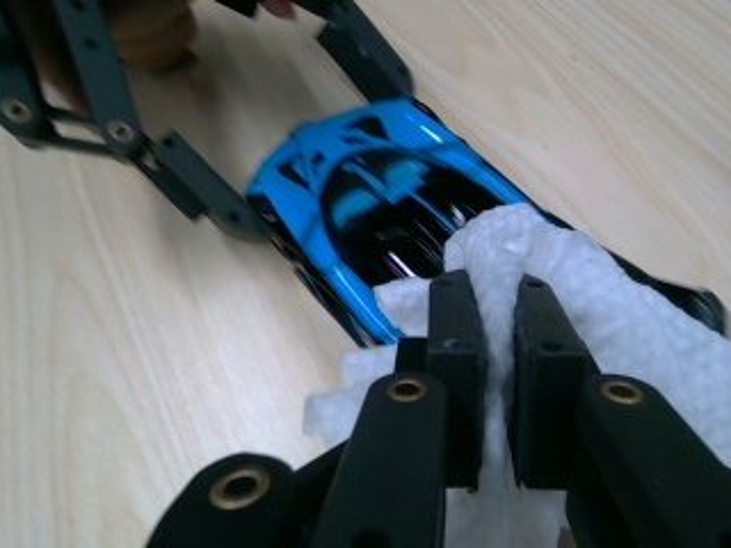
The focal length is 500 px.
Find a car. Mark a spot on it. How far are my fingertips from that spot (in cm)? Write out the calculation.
Where the fingertips would meet: at (475, 303), depth ~ 11.2 cm
Car: at (373, 181), depth ~ 15.0 cm
Forward = object depth - fingertip depth = 15.0 - 11.2 = 3.8 cm
Right of the fingertips ~ -2.8 cm
Down from the fingertips ~ -3.5 cm
Total distance = sqrt(forward**2 + right**2 + down**2) = sqrt(3.8**2 + (-2.8)**2 + (-3.5)**2) = 5.9 cm
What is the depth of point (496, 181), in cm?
15.2
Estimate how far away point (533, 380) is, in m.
0.07
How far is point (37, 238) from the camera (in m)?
0.17
